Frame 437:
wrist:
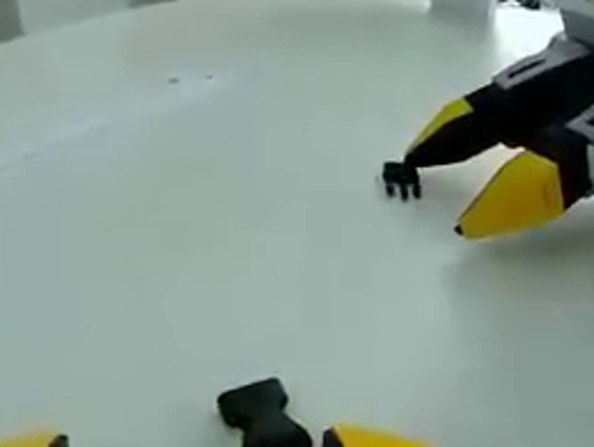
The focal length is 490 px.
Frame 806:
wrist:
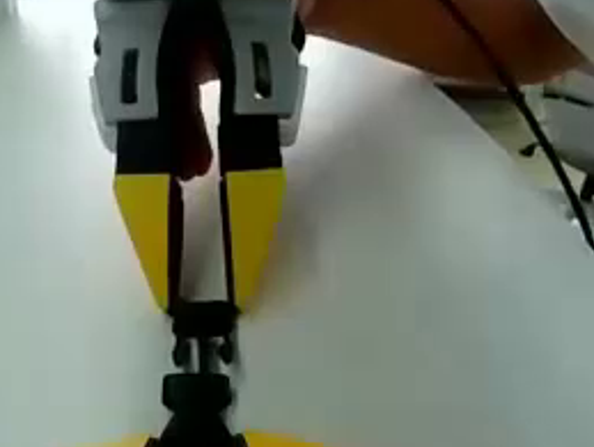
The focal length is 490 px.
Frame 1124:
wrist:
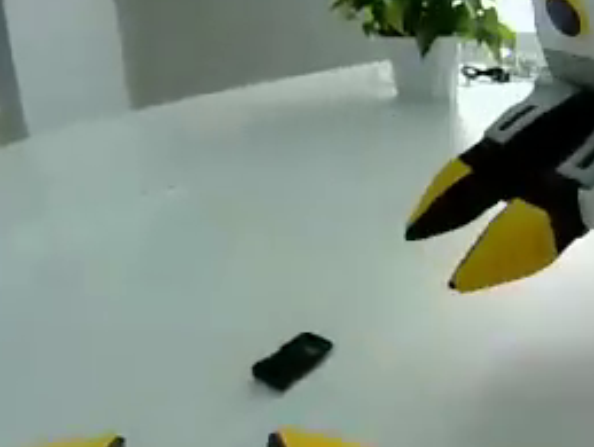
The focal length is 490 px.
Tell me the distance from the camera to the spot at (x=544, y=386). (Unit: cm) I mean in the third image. ~20.9cm
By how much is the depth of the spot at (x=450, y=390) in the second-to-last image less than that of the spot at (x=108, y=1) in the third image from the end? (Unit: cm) 228.3cm
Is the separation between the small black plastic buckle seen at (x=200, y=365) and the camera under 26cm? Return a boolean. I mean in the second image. true
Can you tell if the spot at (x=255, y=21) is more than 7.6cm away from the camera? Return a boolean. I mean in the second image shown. true
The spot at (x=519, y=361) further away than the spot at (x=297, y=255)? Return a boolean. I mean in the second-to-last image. false
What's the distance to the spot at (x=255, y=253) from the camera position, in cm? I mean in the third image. ~35.5cm
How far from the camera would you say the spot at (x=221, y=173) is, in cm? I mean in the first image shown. ~26.9cm
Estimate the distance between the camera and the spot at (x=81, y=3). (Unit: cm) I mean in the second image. ~71.8cm
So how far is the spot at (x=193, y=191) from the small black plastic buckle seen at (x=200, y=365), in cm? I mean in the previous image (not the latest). ~10.7cm
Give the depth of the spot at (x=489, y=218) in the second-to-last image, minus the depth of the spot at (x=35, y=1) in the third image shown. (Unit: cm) -194.3cm
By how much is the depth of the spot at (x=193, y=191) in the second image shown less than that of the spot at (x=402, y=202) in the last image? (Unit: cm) 20.0cm
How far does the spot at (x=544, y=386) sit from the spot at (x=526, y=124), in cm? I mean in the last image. ~12.8cm
